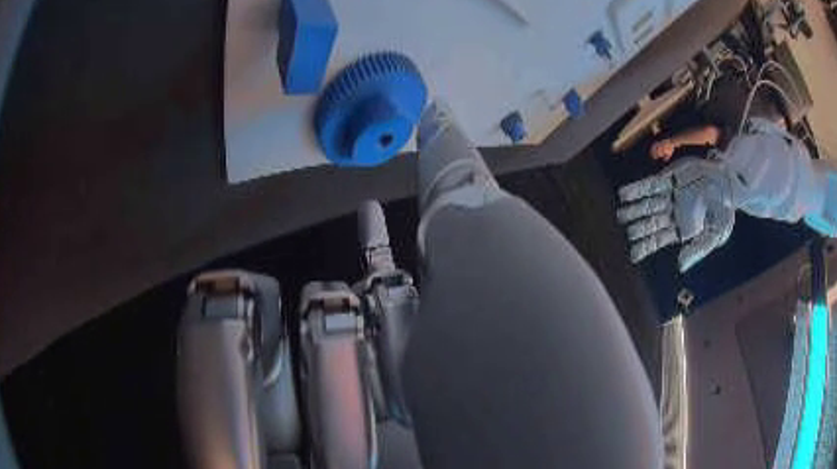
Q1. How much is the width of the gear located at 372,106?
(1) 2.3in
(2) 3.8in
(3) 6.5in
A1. (1)

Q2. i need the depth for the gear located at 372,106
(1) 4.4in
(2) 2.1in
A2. (1)

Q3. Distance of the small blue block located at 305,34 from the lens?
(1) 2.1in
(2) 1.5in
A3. (1)

